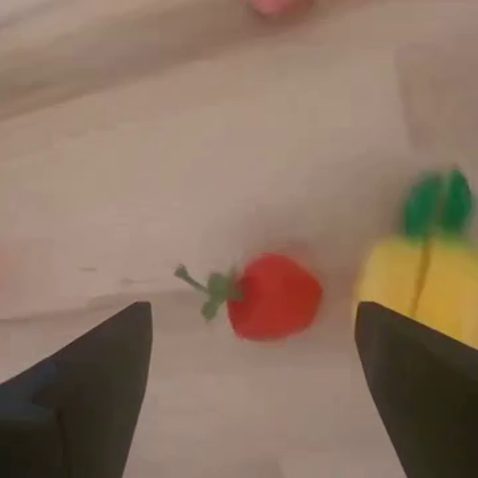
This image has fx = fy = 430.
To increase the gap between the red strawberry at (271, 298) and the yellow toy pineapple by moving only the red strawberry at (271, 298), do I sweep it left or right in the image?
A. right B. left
B
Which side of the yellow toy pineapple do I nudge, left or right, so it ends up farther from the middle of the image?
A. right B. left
B
